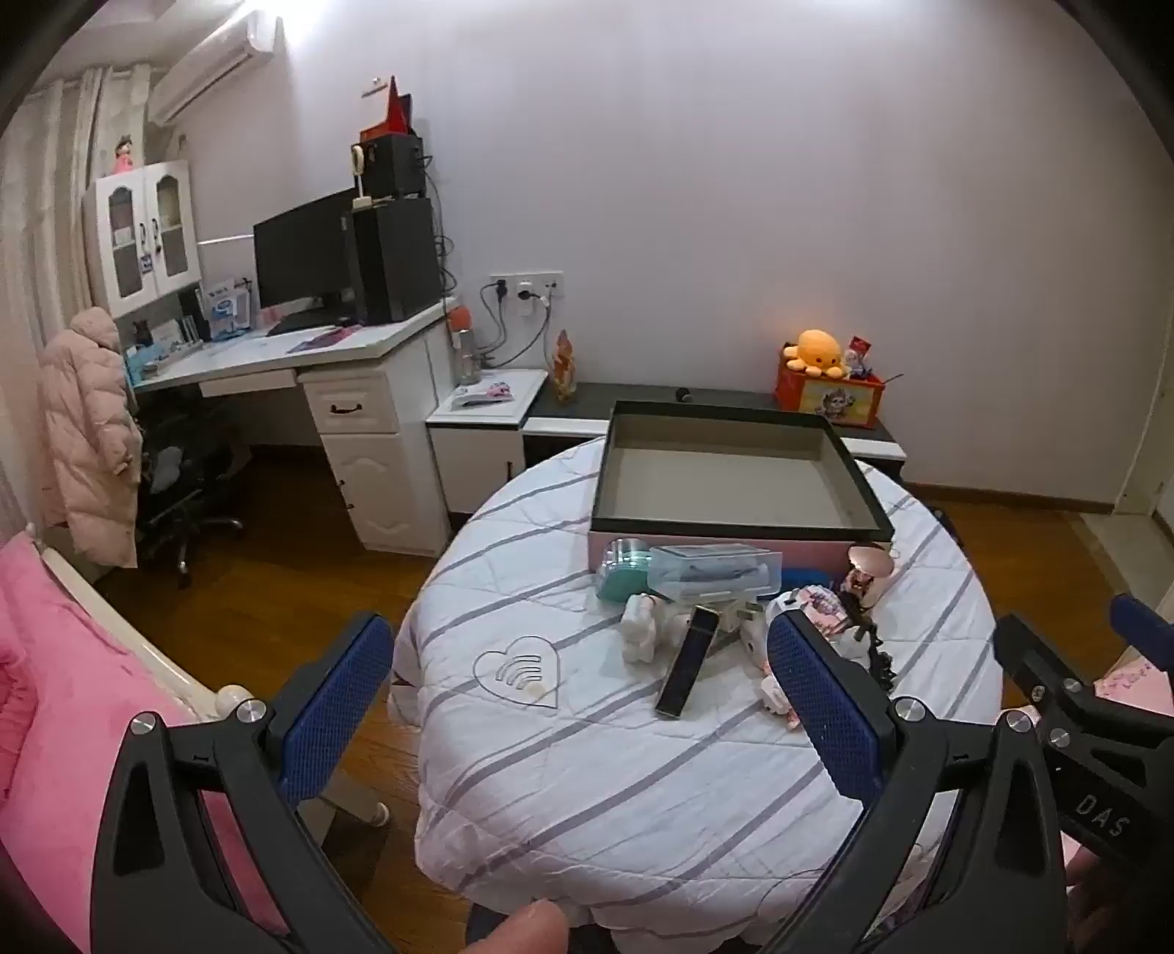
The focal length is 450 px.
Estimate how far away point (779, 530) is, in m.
0.349
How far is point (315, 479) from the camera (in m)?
1.863
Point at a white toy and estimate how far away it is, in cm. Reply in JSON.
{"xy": [640, 624], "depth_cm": 30.2}
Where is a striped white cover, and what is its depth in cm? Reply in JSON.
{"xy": [588, 771], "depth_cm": 24.7}
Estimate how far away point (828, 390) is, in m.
1.208
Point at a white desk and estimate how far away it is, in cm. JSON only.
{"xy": [287, 362], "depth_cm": 107.0}
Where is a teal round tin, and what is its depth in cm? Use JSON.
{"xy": [624, 569], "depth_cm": 34.0}
